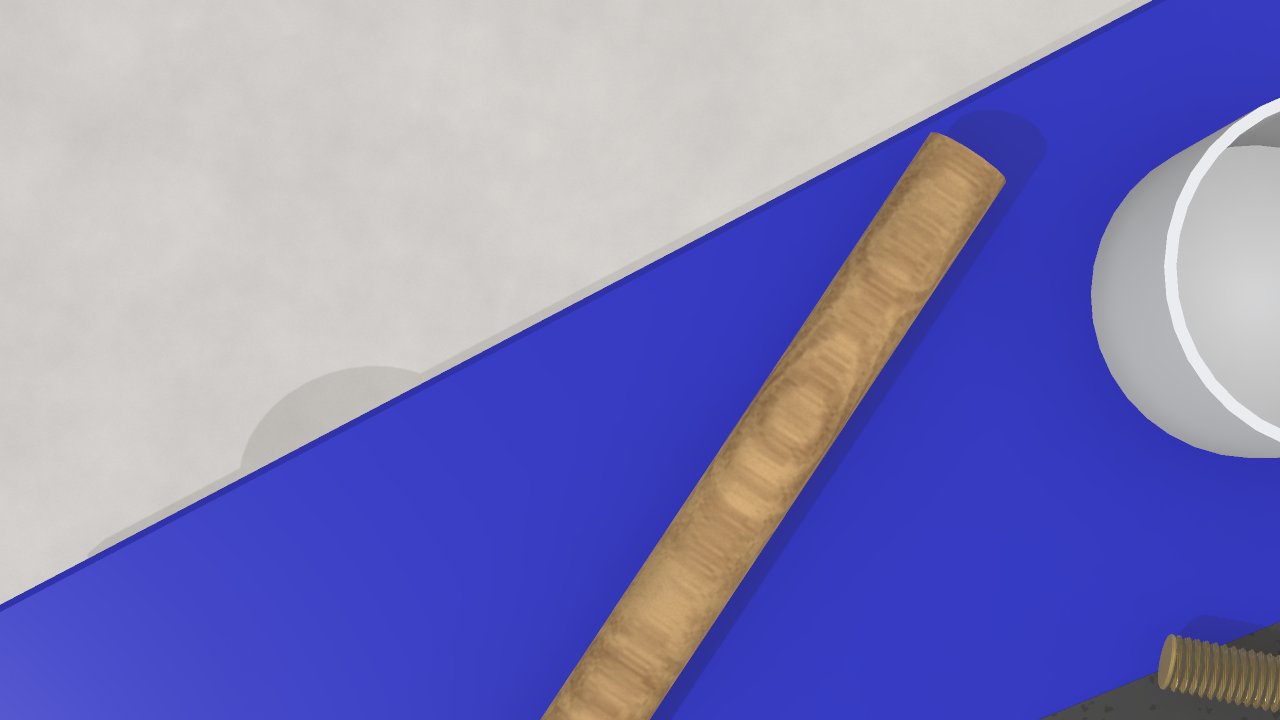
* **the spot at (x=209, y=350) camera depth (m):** 1.39
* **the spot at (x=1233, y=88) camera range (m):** 0.76
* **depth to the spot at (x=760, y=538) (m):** 0.74
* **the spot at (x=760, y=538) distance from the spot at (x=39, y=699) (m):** 0.21
